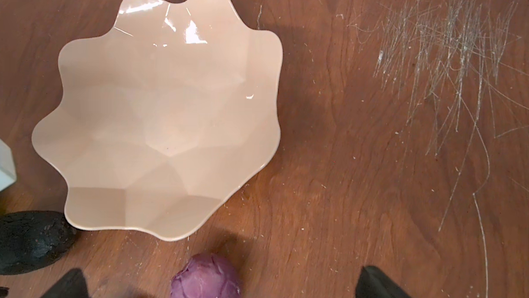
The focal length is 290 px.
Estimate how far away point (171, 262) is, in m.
0.286
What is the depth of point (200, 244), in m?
0.287
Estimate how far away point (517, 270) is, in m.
0.231
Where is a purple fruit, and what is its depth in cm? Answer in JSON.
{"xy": [205, 297], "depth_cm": 22.2}
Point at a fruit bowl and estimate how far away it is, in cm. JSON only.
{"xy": [161, 131], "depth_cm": 33.5}
